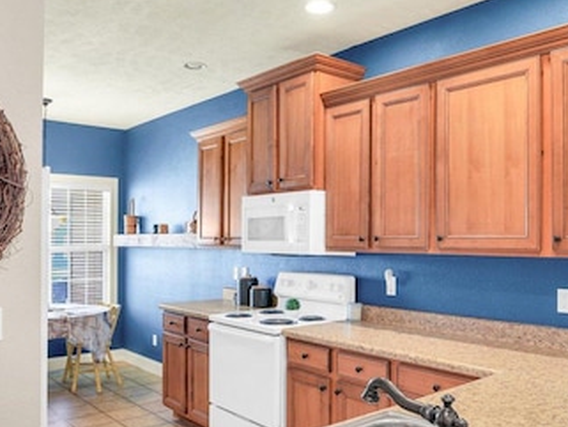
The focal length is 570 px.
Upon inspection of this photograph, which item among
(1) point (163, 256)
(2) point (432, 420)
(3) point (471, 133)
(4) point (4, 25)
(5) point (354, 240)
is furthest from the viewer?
(1) point (163, 256)

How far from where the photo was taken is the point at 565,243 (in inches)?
94.3

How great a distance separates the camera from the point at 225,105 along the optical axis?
5.50 meters

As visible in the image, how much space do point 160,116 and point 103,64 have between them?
185cm

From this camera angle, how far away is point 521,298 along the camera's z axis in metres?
2.91

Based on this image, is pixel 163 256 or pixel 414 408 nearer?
pixel 414 408

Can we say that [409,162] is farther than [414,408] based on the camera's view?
Yes

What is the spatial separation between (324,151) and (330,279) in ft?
3.03

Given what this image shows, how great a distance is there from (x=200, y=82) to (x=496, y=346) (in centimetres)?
337

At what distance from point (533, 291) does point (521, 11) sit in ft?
4.89

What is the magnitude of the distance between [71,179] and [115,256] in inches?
40.0

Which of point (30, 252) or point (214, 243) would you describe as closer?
point (30, 252)

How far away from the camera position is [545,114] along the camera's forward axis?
2513mm

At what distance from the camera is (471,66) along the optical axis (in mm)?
2837

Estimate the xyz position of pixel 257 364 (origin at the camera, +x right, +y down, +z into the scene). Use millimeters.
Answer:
(-156, 930, 3496)

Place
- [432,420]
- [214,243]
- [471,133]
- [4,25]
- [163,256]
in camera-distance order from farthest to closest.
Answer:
[163,256], [214,243], [471,133], [4,25], [432,420]

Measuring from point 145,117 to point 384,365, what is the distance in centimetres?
456

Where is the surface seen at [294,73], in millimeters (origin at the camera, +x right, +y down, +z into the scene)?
(82, -914, 3821)

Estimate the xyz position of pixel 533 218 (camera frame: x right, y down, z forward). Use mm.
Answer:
(1144, 25, 2518)

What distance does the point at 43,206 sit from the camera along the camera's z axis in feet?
7.65

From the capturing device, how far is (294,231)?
371cm

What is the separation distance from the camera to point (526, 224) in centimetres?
255

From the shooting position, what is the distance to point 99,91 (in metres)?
5.31
